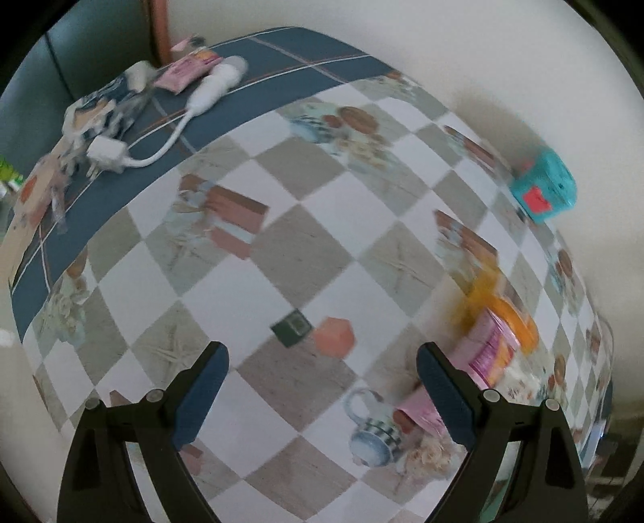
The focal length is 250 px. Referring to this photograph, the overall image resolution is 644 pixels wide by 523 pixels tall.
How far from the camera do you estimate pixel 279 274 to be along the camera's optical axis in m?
0.180

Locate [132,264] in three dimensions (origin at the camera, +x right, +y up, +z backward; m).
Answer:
(-0.156, 0.010, -0.161)

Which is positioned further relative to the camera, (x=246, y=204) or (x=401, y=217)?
(x=401, y=217)

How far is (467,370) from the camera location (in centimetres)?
14.1

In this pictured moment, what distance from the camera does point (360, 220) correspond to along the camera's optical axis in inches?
8.00

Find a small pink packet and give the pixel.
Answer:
[187,68]

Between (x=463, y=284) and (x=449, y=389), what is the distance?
15.8 cm

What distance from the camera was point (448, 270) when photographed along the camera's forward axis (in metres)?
0.206

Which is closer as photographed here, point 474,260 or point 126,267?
point 126,267

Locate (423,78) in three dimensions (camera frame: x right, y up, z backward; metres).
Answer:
(0.172, 0.333, -0.289)

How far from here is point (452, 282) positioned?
0.203 m

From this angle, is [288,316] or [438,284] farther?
[438,284]

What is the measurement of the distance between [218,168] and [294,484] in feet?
0.892

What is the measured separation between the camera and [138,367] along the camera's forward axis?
5.56 inches

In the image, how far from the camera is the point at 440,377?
84mm

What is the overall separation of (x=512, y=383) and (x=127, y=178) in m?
0.414

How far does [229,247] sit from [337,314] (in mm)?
96

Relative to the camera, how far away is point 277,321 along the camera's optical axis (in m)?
0.171
